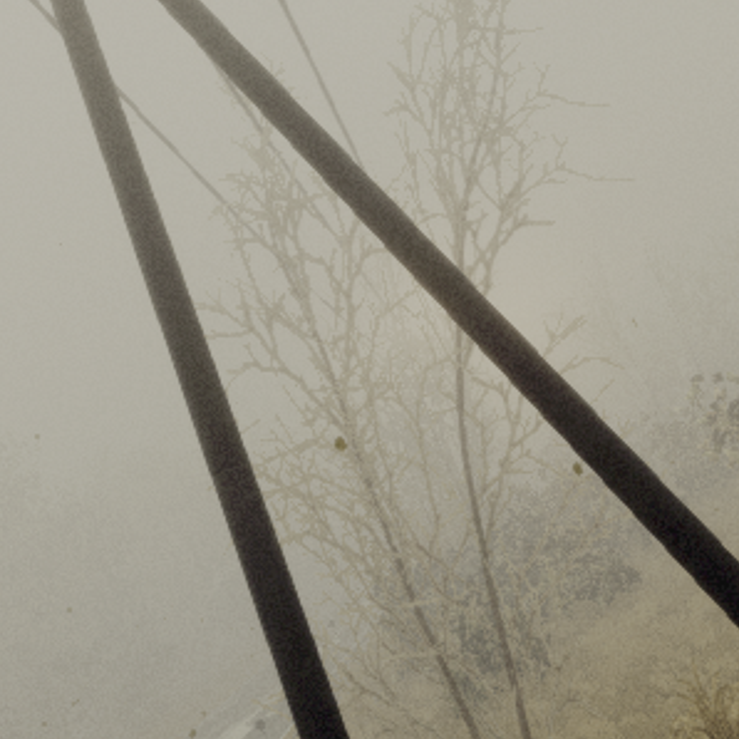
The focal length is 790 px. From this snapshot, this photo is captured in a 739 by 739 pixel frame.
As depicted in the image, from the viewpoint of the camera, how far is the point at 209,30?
5.31 metres

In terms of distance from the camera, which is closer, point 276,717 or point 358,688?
point 358,688

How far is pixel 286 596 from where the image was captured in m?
4.91

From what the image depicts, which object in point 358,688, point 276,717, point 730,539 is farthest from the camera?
point 276,717

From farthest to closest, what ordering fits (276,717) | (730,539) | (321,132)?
(276,717) → (730,539) → (321,132)

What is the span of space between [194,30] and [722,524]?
20606 mm

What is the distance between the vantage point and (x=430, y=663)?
12009 millimetres

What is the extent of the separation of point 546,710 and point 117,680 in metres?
32.3

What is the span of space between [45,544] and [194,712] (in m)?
11.7

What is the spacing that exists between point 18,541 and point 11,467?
3.76m

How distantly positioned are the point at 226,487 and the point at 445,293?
5.86 feet

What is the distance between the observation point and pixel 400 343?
29277 millimetres

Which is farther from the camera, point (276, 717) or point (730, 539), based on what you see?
point (276, 717)

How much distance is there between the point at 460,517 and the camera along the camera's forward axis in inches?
1138

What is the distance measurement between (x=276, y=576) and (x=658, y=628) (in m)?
13.1

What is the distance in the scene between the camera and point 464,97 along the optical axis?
1251 centimetres

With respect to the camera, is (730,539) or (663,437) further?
(663,437)

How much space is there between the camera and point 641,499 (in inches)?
180
